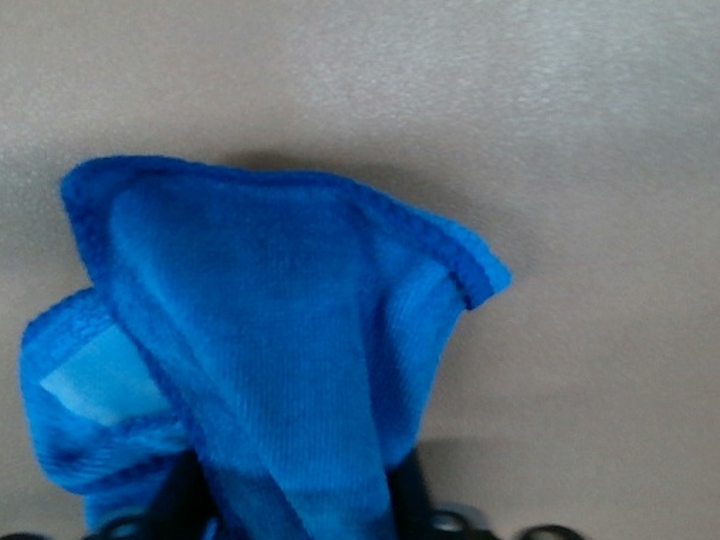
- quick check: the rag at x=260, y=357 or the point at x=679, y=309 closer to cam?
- The rag at x=260, y=357 is closer to the camera.
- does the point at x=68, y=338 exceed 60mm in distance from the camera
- yes
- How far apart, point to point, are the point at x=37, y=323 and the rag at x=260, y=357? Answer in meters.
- Close to 0.060m.
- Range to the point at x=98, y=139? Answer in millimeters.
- Depth: 127mm.
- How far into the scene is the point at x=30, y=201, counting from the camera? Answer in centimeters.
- The point at x=30, y=201 sits about 13.0cm away.
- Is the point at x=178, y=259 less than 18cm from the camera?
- yes
